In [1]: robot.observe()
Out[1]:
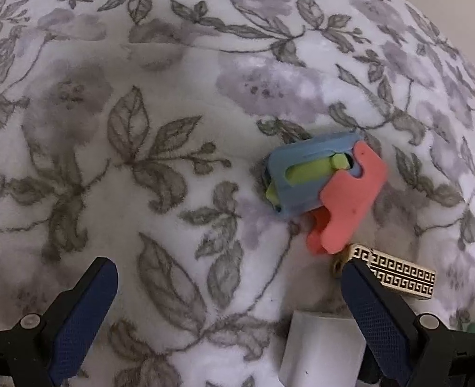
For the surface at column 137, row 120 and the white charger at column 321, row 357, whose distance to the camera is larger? The surface at column 137, row 120.
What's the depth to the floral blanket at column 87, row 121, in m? Approximately 0.152 m.
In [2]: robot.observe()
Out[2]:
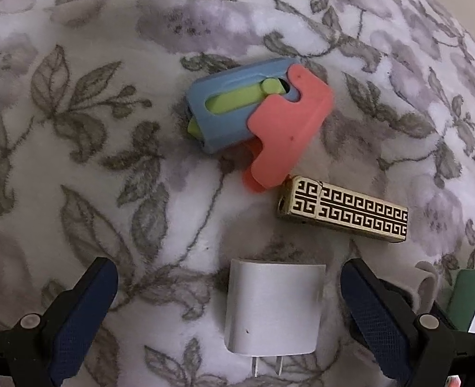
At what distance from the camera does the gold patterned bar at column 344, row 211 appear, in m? Approximately 0.141 m.
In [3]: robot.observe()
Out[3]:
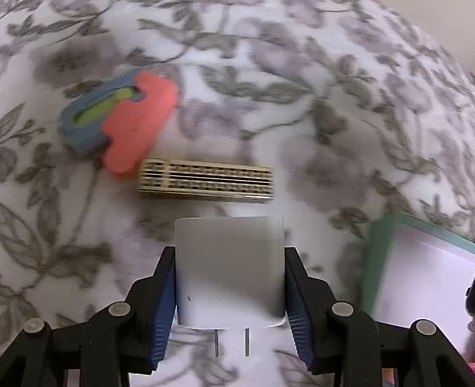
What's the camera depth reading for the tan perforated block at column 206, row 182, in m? Approximately 0.168 m.
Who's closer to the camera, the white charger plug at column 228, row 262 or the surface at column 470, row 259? The white charger plug at column 228, row 262.
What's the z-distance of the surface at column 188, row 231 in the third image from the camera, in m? Approximately 0.104 m.
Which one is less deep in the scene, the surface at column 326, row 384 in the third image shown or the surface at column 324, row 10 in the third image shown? The surface at column 326, row 384 in the third image shown.
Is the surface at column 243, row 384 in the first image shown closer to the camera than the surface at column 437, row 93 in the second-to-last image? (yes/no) Yes.
